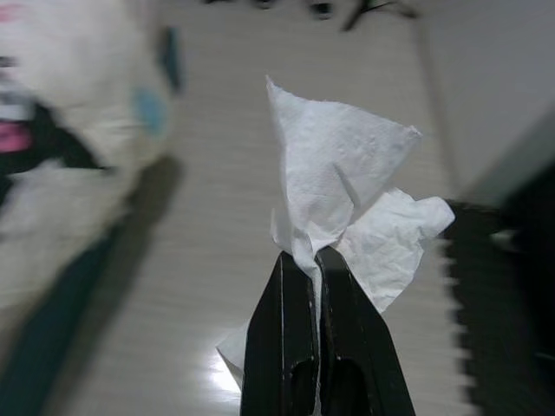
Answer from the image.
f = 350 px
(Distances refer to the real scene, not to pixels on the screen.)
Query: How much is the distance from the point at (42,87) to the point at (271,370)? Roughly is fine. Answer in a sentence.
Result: The Euclidean distance from the point at (42,87) to the point at (271,370) measures 503 mm.
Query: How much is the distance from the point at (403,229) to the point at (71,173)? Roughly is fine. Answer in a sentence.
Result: The Euclidean distance from the point at (403,229) to the point at (71,173) measures 461 mm.
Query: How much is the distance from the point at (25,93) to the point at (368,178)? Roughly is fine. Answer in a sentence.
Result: The Euclidean distance from the point at (25,93) to the point at (368,178) measures 469 mm.
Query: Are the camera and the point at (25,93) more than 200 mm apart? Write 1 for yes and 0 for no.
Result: 1
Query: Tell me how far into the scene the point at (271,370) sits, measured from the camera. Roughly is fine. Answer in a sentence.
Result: The camera is separated from the point at (271,370) by 64 mm.
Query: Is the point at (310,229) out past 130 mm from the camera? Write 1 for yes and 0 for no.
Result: 0
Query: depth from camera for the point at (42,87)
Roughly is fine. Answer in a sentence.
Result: In this image, the depth of the point at (42,87) is roughly 433 mm.
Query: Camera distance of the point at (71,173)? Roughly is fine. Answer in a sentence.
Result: From the viewpoint of this photo, the point at (71,173) is 457 mm away.
